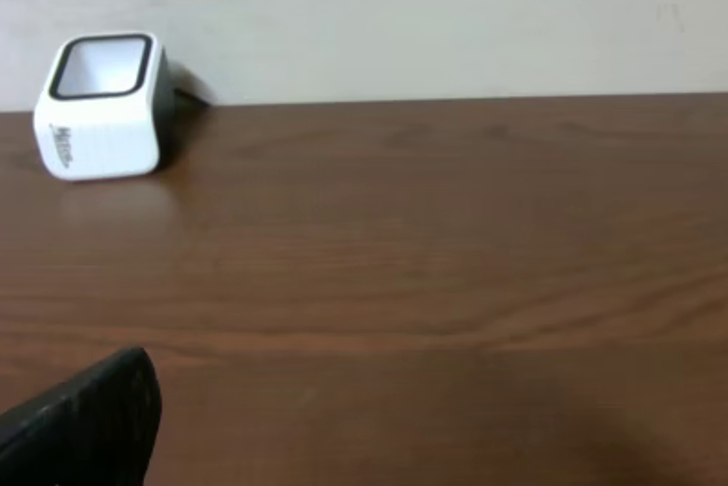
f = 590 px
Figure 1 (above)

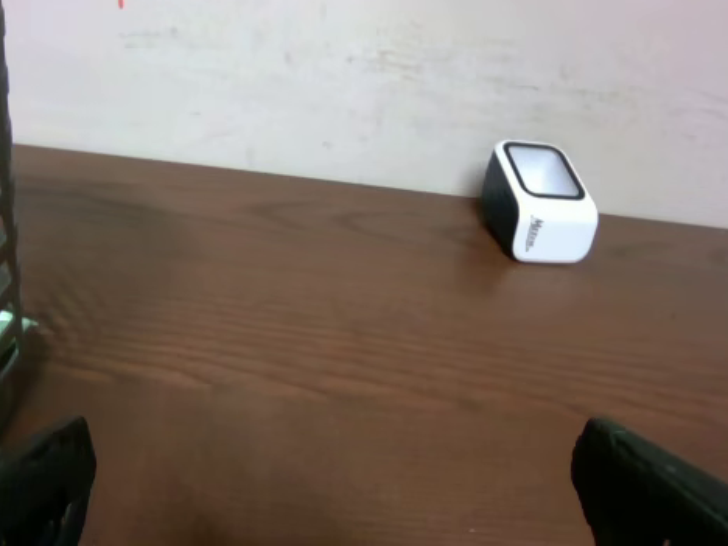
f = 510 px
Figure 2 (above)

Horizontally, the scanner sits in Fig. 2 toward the right.
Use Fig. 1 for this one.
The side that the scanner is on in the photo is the left.
